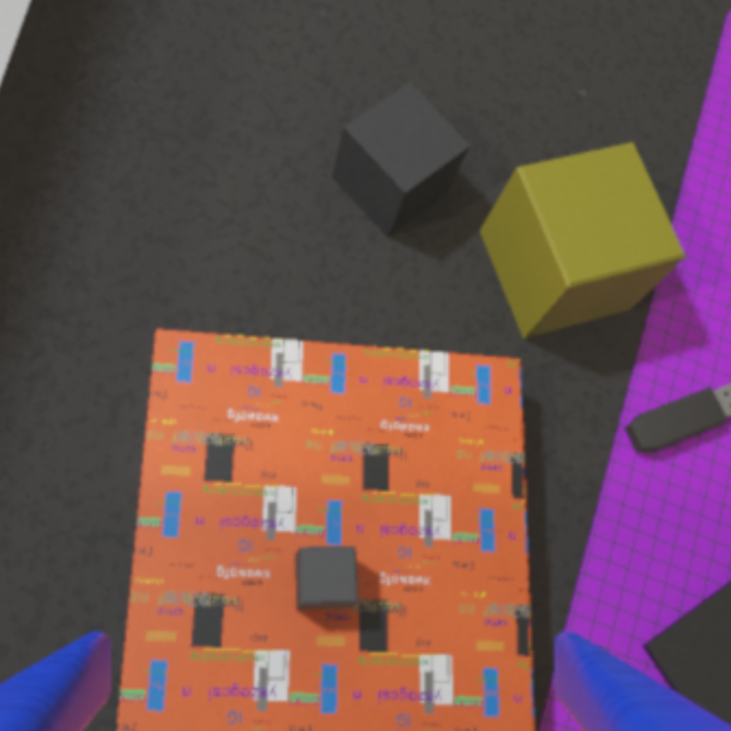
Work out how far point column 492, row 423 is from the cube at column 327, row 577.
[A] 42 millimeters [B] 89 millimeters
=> B
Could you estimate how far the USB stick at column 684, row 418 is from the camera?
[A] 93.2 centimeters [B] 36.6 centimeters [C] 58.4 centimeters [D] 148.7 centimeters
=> B
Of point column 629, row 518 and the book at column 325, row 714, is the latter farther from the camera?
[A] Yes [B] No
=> B
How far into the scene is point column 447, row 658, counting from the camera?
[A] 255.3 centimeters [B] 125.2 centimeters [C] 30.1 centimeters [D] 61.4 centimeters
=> C
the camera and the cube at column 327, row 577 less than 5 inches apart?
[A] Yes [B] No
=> B
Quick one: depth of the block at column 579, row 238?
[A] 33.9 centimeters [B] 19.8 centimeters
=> A
